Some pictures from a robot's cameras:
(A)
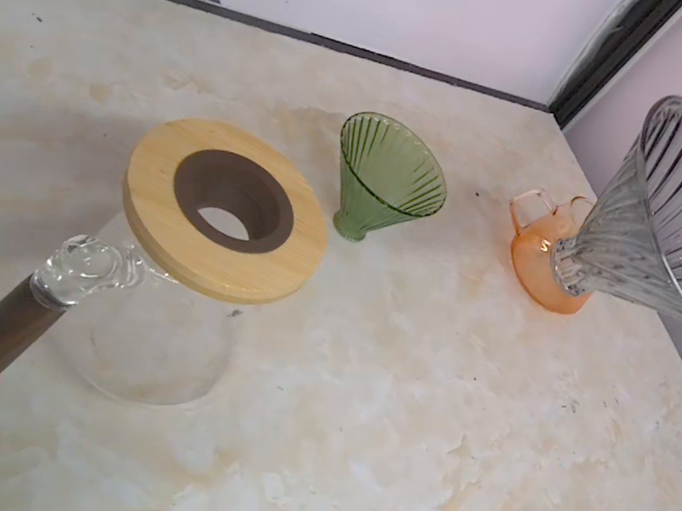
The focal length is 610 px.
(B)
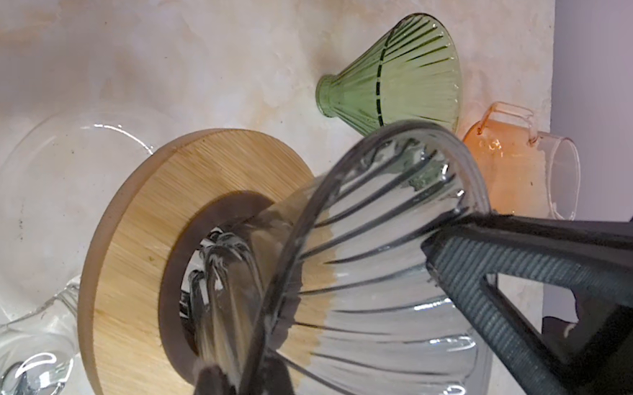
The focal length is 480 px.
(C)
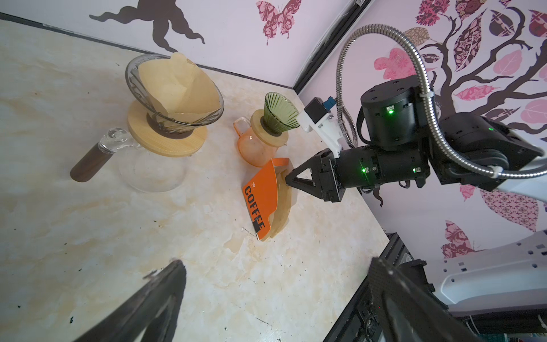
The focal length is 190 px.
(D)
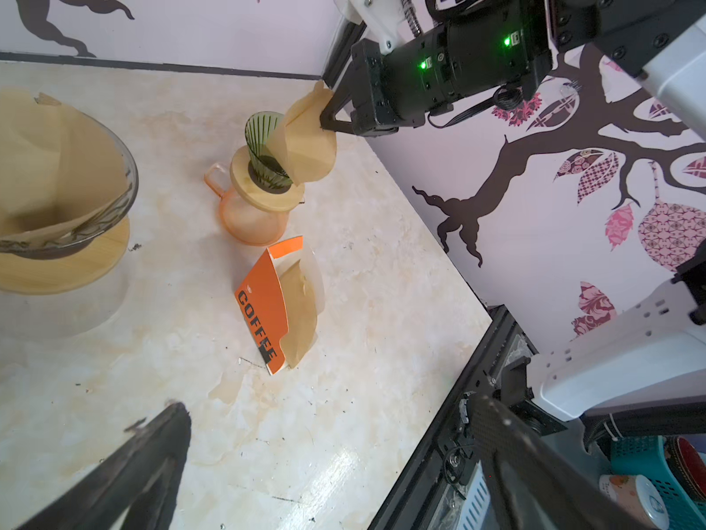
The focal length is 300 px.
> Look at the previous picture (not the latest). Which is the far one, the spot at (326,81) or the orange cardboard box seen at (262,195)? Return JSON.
{"estimate": "spot at (326,81)"}
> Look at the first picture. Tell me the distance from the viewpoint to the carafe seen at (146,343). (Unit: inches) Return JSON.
{"estimate_in": 15.5}
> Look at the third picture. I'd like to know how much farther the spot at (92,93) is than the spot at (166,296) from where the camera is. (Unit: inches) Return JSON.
{"estimate_in": 10.7}
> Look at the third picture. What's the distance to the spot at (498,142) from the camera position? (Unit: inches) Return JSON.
{"estimate_in": 7.9}
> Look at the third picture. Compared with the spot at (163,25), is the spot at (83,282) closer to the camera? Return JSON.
{"estimate": true}
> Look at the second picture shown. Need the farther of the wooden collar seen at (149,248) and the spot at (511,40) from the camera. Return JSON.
{"estimate": "spot at (511,40)"}
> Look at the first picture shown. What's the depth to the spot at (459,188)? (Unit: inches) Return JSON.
{"estimate_in": 25.9}
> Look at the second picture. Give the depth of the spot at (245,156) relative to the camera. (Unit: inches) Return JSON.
{"estimate_in": 6.3}
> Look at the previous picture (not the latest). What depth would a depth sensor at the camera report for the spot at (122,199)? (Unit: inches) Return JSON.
{"estimate_in": 11.5}
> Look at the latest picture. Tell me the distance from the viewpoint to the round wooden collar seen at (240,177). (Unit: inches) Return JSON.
{"estimate_in": 13.8}
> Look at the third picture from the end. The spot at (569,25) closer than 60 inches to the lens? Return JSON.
{"estimate": true}
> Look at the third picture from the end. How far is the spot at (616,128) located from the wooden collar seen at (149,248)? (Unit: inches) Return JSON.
{"estimate_in": 29.2}
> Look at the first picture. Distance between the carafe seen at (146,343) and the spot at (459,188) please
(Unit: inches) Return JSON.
{"estimate_in": 15.1}
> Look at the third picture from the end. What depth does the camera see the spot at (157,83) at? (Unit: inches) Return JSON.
{"estimate_in": 10.2}
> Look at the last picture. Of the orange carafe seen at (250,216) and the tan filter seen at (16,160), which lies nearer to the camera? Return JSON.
{"estimate": "tan filter"}
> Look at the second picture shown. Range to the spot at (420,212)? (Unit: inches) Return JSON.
{"estimate_in": 6.1}
